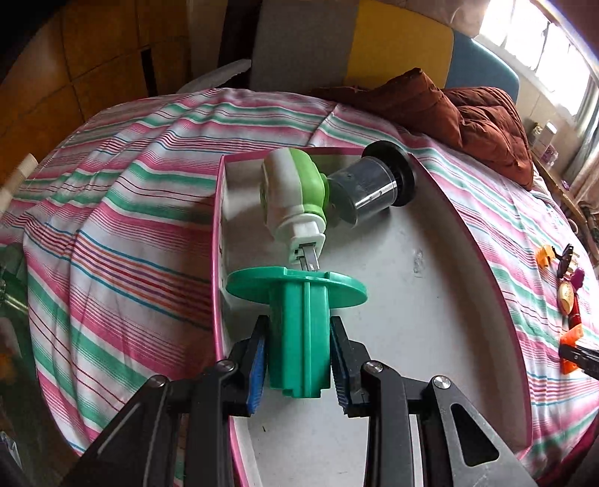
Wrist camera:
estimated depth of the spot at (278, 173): 124 millimeters
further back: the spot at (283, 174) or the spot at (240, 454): The spot at (283, 174)
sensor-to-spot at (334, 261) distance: 153 millimeters
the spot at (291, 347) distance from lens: 89 millimeters
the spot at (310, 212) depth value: 123 millimeters
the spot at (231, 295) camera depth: 135 millimeters
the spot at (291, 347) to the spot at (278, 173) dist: 92 millimeters
